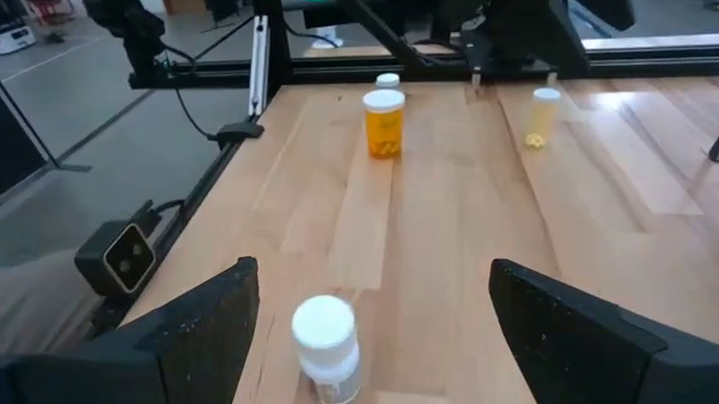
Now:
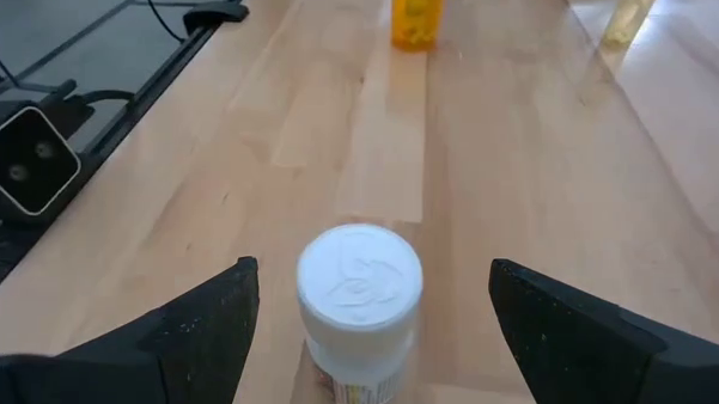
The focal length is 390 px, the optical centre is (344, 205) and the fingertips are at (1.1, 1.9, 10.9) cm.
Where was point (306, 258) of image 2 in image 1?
[297, 314]
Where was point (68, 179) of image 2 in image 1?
[148, 267]
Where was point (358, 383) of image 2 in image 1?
[327, 382]
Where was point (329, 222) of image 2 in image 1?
[319, 291]
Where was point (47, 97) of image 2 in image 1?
[136, 213]
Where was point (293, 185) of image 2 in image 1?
[296, 265]
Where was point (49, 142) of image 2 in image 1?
[140, 244]
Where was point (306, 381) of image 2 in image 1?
[303, 391]
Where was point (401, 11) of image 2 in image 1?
[376, 127]
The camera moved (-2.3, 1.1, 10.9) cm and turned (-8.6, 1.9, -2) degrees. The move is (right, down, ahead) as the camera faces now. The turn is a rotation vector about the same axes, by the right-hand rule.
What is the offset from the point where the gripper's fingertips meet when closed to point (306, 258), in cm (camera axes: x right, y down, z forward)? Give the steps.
Same point in image 1: (297, 314)
Lens distortion: small
Corrected for the turn = (297, 314) rotated by (8.6, -1.9, 2) degrees = (283, 251)
Shift in x = 283 - 306 = -23 px
Pixels from centre = 283 - 344 = -61 px
Depth = (focal length × move right - pixels from centre × move ahead) / shift = (390 × (-2.3) - (-61) × 10.9) / (-23) = (-897 - (-664.9)) / (-23) = -232.1 / (-23) = 10.1 cm
Right of the camera = (x - centre x) × depth / focal length = (306 - 344) × 10.1 / 390 = -1.0 cm
Down from the camera = (y - centre y) × depth / focal length = (258 - 205) × 10.1 / 390 = 1.4 cm
Offset = (right, down, depth) - fingertips = (-1.0, 1.4, 10.1) - (1.1, 1.9, 10.9) = (-2.1, -0.5, -0.8) cm
Between the fingers? maybe
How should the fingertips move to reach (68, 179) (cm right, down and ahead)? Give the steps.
Same point in image 1: (148, 267)
Lens distortion: small
Corrected for the turn = (148, 267) rotated by (8.6, -1.9, 2) degrees = (133, 201)
Shift in x = 133 - 68 = 65 px
Pixels from centre = 133 - 344 = -211 px
Depth = (focal length × move right - pixels from centre × move ahead) / shift = (390 × (-2.3) - (-211) × 10.9) / 65 = (-897 - (-2299.9)) / 65 = 1402.9 / 65 = 21.6 cm
Right of the camera ≈ -15.5 cm
Down from the camera ≈ -1.5 cm
Offset = (right, down, depth) - fingertips = (-15.5, -1.5, 21.6) - (1.1, 1.9, 10.9) = (-16.6, -3.4, 10.7) cm
Between the fingers? no
